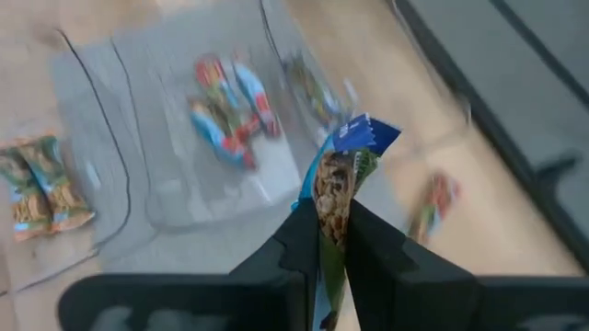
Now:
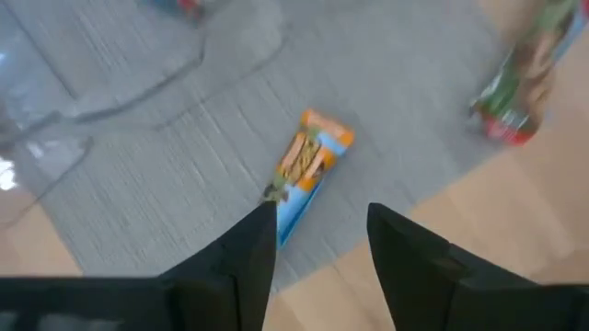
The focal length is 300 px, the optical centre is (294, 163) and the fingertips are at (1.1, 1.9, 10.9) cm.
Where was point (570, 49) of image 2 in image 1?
[435, 233]
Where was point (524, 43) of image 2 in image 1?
[415, 221]
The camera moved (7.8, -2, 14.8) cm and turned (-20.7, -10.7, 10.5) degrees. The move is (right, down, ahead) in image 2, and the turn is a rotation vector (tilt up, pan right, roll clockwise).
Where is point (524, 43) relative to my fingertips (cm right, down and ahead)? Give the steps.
Same point in image 1: (415, 221)
Lens distortion: small
With the camera's turn undone = (415, 221) rotated by (20.7, 10.7, -10.5) degrees = (487, 81)
Parallax in y = 81 − 43 = 38 px
Pixels from centre = 81 − 163 = -82 px
Depth = (focal length × move down − pixels from centre × move ahead) / parallax = (300 × (-2) − (-82) × 14.8) / 38 = (-600 − (-1213.6)) / 38 = 613.6 / 38 = 16.1 cm
Right of the camera ≈ 12.5 cm
Down from the camera ≈ -6.5 cm
Offset = (right, down, depth) − fingertips = (12.5, -6.5, 16.1) − (1.1, 1.9, 10.9) = (11.4, -8.4, 5.2) cm
Between the fingers? no
